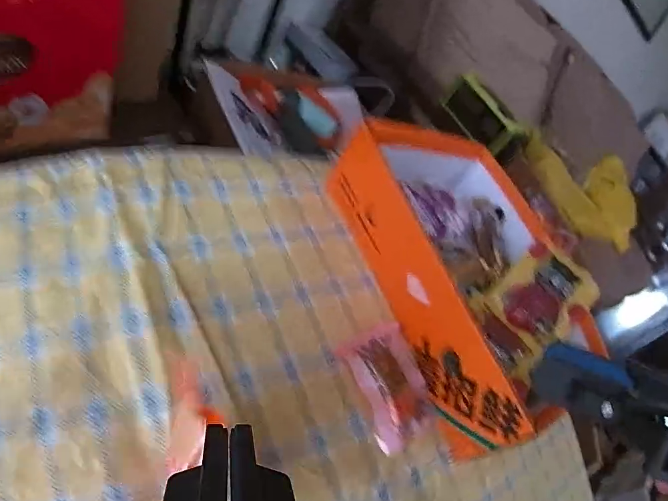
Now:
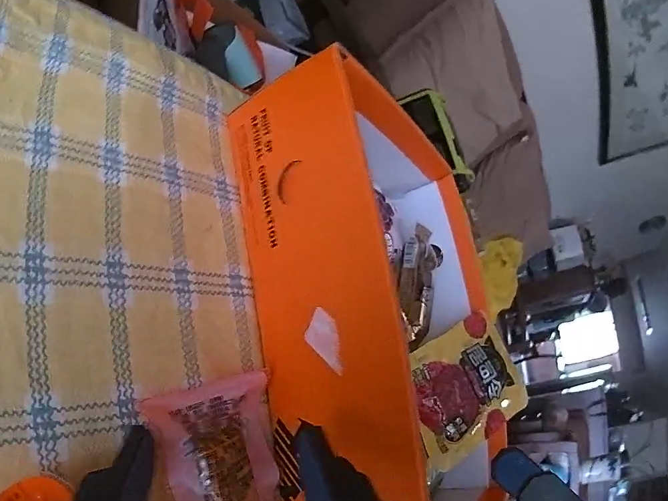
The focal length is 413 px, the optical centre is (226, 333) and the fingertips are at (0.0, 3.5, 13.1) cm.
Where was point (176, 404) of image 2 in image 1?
[353, 347]
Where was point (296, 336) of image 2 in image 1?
[406, 300]
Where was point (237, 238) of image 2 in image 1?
[358, 254]
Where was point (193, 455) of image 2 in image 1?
[369, 371]
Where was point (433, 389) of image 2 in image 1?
[519, 304]
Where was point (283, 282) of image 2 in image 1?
[390, 271]
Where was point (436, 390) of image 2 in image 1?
[521, 304]
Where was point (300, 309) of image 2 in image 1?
[401, 280]
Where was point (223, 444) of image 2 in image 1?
[383, 362]
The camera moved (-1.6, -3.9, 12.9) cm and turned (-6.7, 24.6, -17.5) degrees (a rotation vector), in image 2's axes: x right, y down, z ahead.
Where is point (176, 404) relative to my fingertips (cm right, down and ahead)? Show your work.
Same point in image 1: (353, 347)
Lens distortion: small
Corrected for the turn = (353, 347) rotated by (6.7, -24.6, 17.5) degrees = (172, 309)
Shift in y = 309 - 404 = -95 px
Pixels from centre = 309 - 333 = -24 px
Depth = (focal length * move down - pixels from centre * move ahead) / shift = (413 * (-3.9) - (-24) * 12.9) / (-95) = (-1610.7 - (-309.6)) / (-95) = -1301.1 / (-95) = 13.7 cm
Right of the camera = (x - centre x) * depth / focal length = (176 - 226) * 13.7 / 413 = -1.7 cm
Down from the camera = (y - centre y) * depth / focal length = (404 - 333) * 13.7 / 413 = 2.4 cm
From the fingertips = (right, down, depth) - fingertips = (-1.7, 2.4, 13.7) - (0.0, 3.5, 13.1) = (-1.7, -1.1, 0.6) cm
Between the fingers? maybe
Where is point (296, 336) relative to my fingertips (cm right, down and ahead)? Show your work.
Same point in image 1: (406, 300)
Lens distortion: too large to triangulate
Estimated depth ≈ 16.0 cm
Right of the camera = (x - centre x) * depth / focal length = (296 - 226) * 16.0 / 413 = 2.7 cm
Down from the camera = (y - centre y) * depth / focal length = (336 - 333) * 16.0 / 413 = 0.1 cm
From the fingertips = (right, down, depth) - fingertips = (2.7, 0.1, 16.0) - (0.0, 3.5, 13.1) = (2.7, -3.4, 2.9) cm
Between the fingers? no
